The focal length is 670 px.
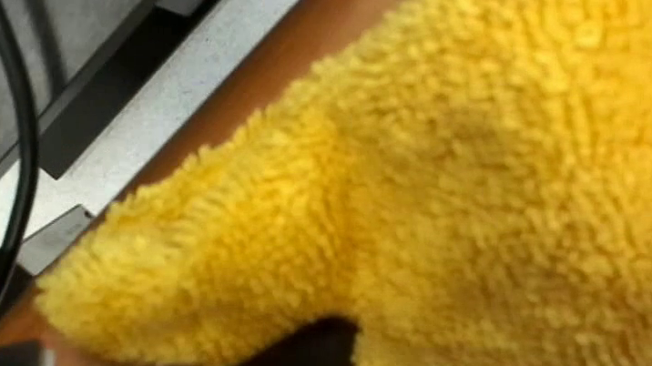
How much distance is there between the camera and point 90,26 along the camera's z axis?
0.16m

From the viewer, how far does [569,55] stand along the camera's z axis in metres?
0.11

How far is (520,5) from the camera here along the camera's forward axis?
0.11m

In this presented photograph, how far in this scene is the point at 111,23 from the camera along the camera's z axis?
0.527 feet

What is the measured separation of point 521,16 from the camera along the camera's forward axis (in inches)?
4.33

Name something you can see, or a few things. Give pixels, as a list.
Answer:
- towel (513, 141)

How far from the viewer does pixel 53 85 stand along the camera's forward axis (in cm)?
16.4

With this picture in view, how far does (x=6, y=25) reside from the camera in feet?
0.51
